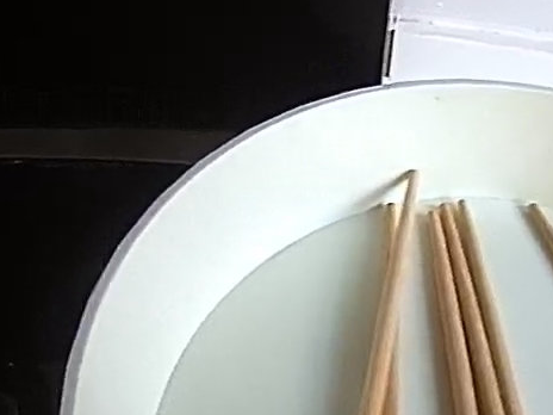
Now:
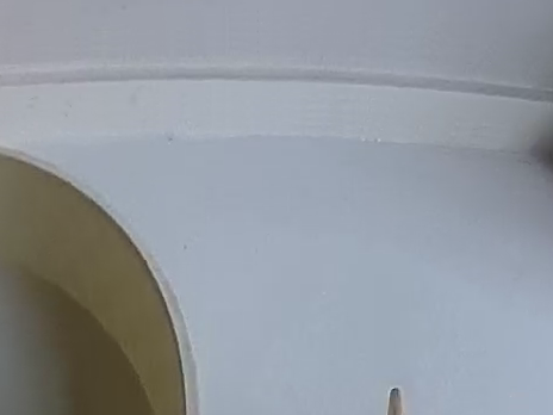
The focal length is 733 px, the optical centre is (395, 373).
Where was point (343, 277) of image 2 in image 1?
out of view
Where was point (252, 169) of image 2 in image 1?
out of view
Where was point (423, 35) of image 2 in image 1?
out of view
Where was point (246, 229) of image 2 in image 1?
out of view
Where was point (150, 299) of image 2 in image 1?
out of view
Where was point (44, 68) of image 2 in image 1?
out of view
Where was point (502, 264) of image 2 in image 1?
out of view
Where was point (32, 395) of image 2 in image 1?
out of view
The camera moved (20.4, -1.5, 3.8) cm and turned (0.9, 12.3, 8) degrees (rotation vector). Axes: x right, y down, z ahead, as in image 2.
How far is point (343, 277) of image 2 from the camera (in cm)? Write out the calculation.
Same point in image 1: out of view, so can't triangulate
Estimated depth ≈ 35.8 cm
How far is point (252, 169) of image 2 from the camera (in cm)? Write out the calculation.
Same point in image 1: out of view, so can't triangulate
Estimated depth ≈ 39.4 cm
